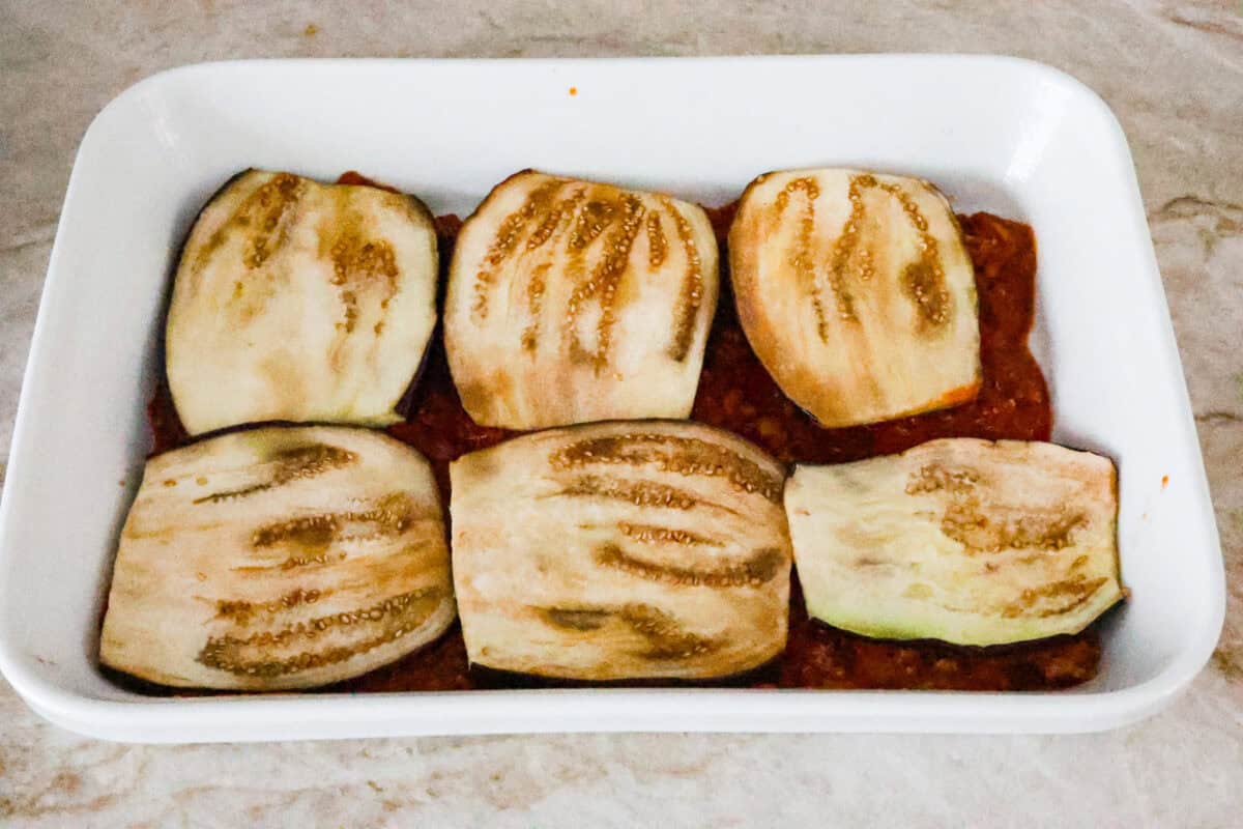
How much length does the red meat sauce near x=788, y=441 have?
=> 0.306 m
Please tell me the depth of the red meat sauce near x=788, y=441 as seen from the camera.
=> 0.451 m
What's the distance between the red meat sauce near x=788, y=441 and the eggplant slice near x=279, y=561?
=> 0.173 m
depth of the eggplant slice near x=279, y=561
=> 0.411 m
will need to grip the eggplant slice near x=279, y=561, how wide is it
=> 0.082 m
